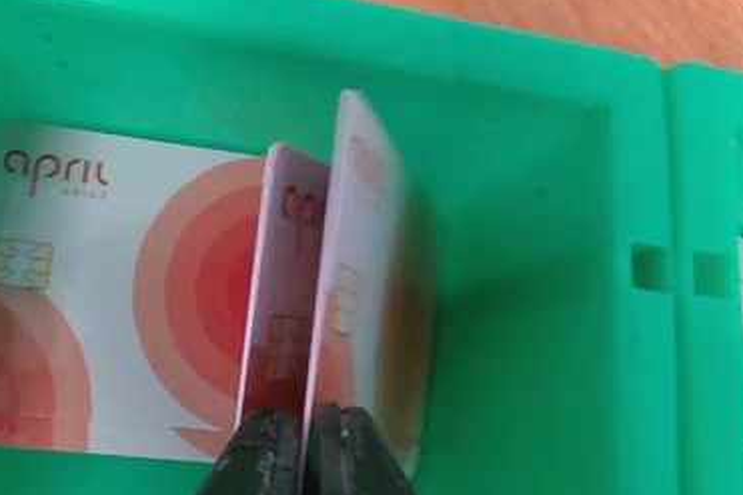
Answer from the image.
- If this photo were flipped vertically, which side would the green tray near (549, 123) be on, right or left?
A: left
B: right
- B
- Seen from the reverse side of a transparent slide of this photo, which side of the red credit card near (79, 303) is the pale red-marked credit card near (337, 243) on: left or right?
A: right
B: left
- B
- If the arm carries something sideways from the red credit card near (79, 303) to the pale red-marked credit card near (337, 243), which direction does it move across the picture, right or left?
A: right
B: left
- A
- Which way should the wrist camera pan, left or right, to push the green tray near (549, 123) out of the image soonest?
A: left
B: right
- A
